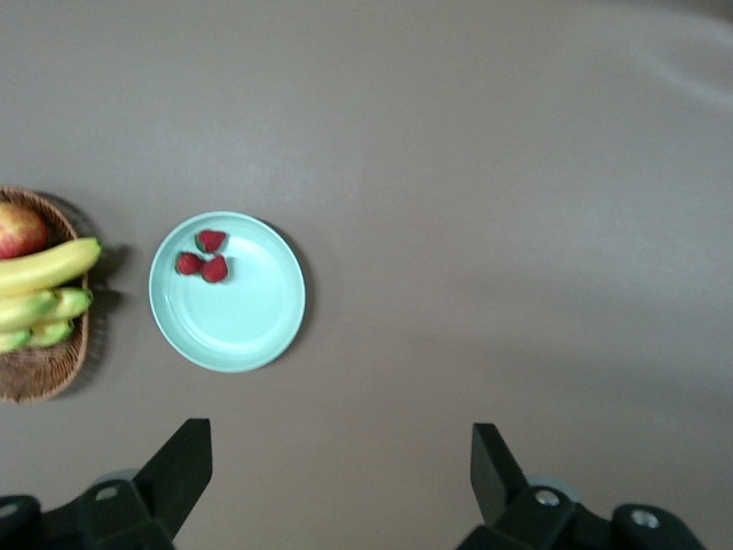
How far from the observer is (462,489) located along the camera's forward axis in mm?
579

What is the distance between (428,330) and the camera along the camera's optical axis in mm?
557

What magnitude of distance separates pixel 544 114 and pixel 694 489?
0.505m

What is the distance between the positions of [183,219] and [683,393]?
66.2 cm

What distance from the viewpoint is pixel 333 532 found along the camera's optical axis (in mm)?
599

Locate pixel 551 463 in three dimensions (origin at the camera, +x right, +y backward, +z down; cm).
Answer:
(23.3, -56.6, 23.6)

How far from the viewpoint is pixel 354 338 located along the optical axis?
0.565 meters

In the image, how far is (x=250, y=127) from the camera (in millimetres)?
544

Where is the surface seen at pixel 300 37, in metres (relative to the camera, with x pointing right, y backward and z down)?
(-0.083, -0.526, -0.289)

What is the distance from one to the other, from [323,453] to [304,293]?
0.720 feet

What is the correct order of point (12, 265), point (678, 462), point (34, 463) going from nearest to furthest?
1. point (12, 265)
2. point (678, 462)
3. point (34, 463)

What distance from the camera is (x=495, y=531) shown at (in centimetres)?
8.6

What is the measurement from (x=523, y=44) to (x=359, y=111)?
8.08 inches

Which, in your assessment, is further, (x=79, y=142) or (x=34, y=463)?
(x=34, y=463)

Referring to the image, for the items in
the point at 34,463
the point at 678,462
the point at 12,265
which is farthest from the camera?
the point at 34,463

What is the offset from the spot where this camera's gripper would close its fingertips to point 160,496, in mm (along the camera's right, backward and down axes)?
(-44, 49, -6)

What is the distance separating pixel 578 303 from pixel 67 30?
71.5cm

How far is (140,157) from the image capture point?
1.831ft

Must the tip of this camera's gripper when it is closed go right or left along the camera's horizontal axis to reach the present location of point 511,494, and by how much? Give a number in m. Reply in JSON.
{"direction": "right", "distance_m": 0.046}

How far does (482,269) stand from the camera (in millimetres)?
544

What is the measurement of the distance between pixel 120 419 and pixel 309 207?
392 mm

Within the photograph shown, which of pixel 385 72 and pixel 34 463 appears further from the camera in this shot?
pixel 34 463

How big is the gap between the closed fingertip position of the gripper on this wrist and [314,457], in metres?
0.463

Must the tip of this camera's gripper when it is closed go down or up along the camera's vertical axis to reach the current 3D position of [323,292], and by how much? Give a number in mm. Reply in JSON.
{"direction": "up", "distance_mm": 46}

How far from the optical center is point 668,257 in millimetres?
526

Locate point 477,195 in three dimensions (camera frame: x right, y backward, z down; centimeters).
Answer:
(12.9, -53.4, -10.2)

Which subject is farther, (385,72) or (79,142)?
(79,142)
